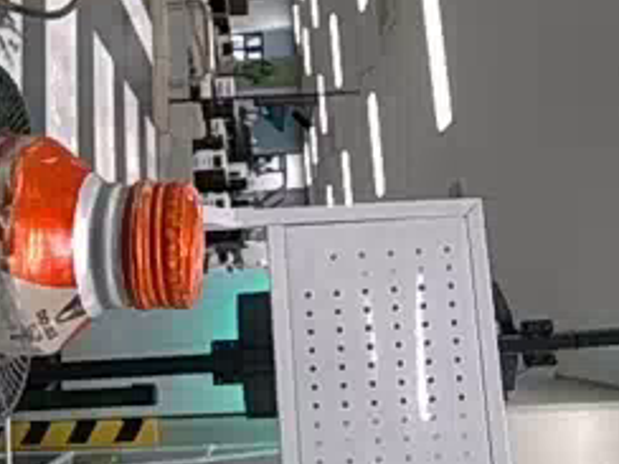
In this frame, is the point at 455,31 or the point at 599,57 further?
the point at 455,31

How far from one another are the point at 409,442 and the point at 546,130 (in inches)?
112.47

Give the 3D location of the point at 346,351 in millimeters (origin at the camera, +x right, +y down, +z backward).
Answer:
(30, 104, -487)

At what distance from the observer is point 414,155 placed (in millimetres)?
5283

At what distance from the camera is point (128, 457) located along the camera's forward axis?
2008 millimetres

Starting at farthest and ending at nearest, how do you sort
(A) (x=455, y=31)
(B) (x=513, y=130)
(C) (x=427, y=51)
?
1. (C) (x=427, y=51)
2. (A) (x=455, y=31)
3. (B) (x=513, y=130)

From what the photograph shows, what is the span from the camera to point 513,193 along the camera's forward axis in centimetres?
340.6

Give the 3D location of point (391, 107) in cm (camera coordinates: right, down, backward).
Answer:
(84.4, -132.1, -608.2)

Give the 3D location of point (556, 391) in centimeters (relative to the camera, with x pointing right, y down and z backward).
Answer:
(102.0, 67.3, -246.0)

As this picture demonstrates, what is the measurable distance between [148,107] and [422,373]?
6429 mm

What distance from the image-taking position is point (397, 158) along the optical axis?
5900mm

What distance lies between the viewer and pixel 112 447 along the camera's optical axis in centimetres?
198.9

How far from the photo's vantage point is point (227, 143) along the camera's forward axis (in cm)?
964.8

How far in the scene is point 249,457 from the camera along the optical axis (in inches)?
80.72

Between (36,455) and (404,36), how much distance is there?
4884 mm

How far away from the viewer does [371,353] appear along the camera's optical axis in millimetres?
489

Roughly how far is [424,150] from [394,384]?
15.374 ft

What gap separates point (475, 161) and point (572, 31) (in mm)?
1245

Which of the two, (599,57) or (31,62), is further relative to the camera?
(31,62)

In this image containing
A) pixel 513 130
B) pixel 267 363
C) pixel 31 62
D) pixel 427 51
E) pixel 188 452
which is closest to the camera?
pixel 267 363

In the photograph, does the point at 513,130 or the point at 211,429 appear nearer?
the point at 211,429

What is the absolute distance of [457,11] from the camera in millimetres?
4177

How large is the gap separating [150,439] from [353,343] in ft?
5.880
